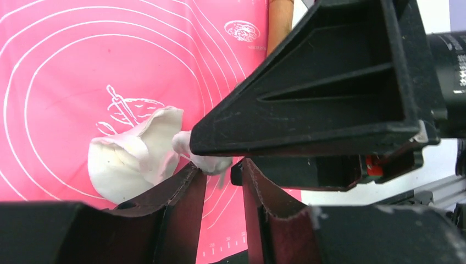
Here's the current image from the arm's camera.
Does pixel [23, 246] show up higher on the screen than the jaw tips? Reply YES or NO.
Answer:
NO.
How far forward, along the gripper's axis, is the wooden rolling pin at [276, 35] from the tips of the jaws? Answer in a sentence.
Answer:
The approach-axis offset between the TCP and the wooden rolling pin at [276, 35] is 0.174 metres.
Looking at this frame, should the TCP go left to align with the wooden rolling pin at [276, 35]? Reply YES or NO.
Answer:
NO
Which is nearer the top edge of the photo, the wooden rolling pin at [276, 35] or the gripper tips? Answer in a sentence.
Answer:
The wooden rolling pin at [276, 35] is nearer the top of the photo than the gripper tips.
